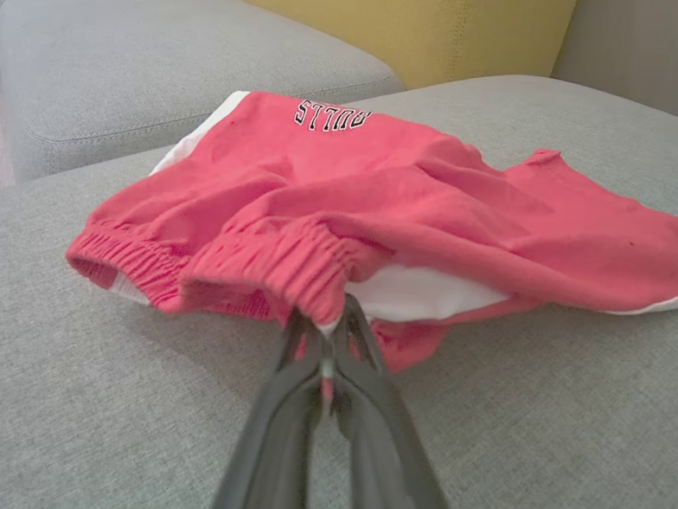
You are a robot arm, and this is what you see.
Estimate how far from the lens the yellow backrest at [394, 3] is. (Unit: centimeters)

71.2 centimeters

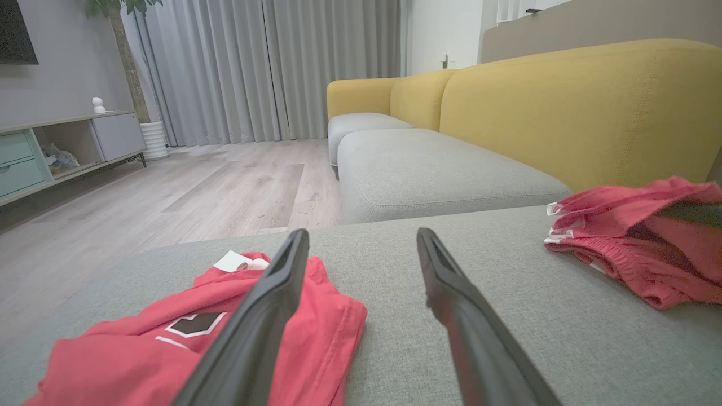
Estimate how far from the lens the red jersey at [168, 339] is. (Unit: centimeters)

18.1 centimeters

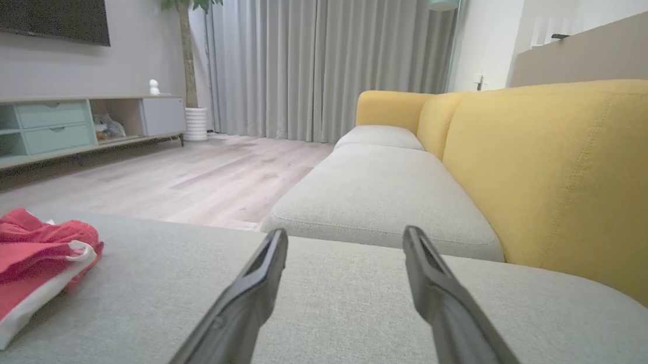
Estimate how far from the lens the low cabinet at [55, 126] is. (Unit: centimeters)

184.0 centimeters

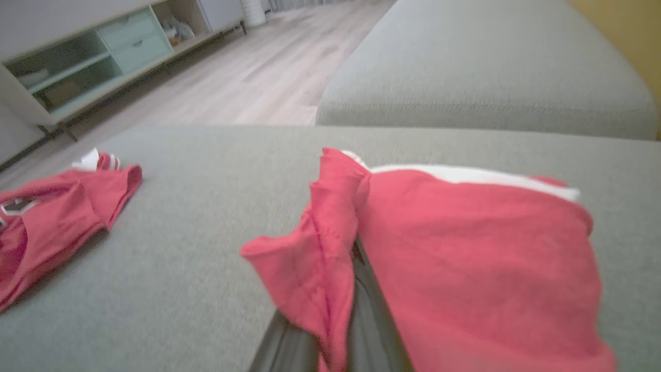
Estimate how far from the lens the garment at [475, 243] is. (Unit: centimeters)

15.5 centimeters

